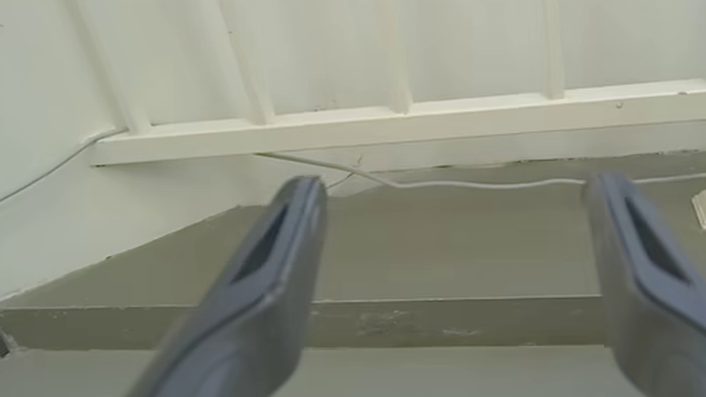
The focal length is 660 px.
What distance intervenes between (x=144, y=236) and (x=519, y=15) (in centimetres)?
67.0

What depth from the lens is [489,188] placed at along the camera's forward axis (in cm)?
96.2

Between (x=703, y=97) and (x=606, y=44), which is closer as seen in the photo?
(x=703, y=97)

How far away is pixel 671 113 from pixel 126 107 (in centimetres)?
71.7

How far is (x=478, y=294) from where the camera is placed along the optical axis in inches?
30.16

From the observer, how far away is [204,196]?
1.081m

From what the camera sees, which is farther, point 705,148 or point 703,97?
point 705,148

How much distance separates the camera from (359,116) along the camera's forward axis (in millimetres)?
839

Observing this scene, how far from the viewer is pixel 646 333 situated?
3.16 inches

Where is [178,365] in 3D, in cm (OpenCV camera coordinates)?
(-1.9, 1.9, 7.9)

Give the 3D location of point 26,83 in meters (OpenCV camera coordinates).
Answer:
(-0.426, -0.152, 0.898)

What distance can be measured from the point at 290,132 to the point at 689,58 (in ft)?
1.968

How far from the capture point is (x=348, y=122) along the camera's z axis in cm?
83.6

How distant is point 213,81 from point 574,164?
0.567m

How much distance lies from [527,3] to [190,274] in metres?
0.627

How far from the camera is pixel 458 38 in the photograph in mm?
999

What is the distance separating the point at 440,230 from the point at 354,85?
1.024 ft

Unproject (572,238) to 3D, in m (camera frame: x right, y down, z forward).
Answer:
(0.282, 0.052, 0.816)

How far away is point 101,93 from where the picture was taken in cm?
94.8

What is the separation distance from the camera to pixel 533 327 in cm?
75.8
